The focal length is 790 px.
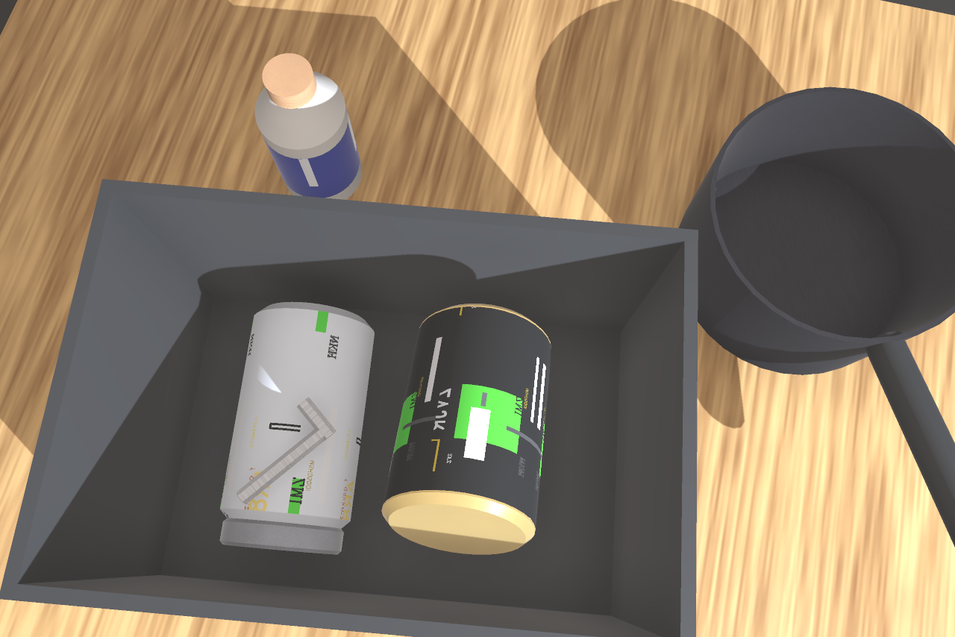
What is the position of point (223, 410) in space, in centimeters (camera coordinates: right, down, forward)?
(-17.1, 6.2, 53.1)

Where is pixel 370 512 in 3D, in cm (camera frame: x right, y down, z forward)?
(-7.0, 12.7, 51.3)

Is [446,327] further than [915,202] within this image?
No

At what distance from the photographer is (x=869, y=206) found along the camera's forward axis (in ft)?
1.904

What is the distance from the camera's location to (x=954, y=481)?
0.419 m

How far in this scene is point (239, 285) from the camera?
52.2 cm

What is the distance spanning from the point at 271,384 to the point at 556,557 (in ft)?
0.694

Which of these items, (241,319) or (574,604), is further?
(241,319)

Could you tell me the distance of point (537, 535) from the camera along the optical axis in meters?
0.510

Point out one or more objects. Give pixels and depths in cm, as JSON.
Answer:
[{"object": "jar", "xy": [274, 424], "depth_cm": 45.2}, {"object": "hex key", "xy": [292, 453], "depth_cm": 44.1}]

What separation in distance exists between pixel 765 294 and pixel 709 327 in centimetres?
5.2

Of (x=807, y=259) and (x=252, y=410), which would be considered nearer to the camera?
(x=252, y=410)

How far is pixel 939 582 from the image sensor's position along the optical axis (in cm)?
50.9

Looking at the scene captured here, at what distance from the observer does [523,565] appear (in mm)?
505

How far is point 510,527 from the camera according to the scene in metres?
0.361

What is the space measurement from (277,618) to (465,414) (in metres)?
0.120

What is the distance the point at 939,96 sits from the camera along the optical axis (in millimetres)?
613

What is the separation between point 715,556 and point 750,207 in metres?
0.250
